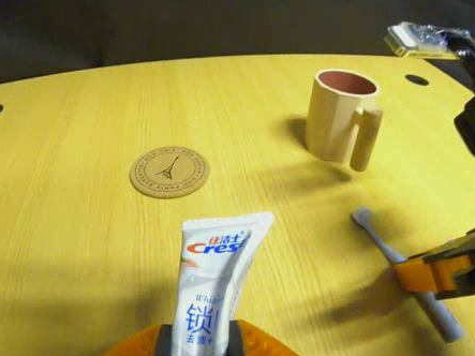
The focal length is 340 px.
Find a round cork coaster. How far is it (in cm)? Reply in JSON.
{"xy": [171, 173], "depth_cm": 38.7}
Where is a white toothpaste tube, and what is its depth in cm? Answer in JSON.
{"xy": [211, 290], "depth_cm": 13.7}
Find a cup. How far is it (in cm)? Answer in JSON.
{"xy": [341, 117], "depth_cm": 34.4}
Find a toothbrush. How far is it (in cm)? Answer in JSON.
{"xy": [386, 246], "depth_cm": 27.5}
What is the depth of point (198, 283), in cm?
14.0
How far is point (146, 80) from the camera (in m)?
0.57
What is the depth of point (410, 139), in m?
0.40
